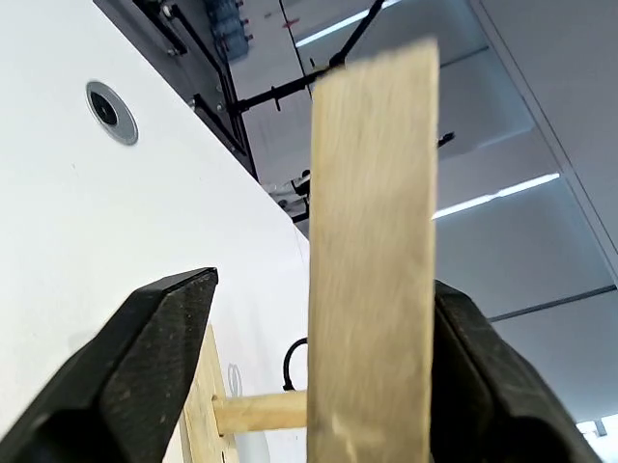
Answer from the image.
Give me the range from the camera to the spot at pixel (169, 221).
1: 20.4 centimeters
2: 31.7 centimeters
2: 31.7 centimeters
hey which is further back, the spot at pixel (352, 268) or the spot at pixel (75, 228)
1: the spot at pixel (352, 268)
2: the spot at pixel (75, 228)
2: the spot at pixel (75, 228)
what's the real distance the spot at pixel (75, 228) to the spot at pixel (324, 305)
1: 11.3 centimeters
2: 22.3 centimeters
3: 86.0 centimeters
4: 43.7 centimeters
2: 22.3 centimeters
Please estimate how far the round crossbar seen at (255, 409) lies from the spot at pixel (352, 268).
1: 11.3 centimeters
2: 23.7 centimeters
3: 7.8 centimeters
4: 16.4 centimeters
2: 23.7 centimeters
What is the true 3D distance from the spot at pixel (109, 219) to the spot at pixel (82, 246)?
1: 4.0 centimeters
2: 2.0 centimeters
1: 4.0 centimeters
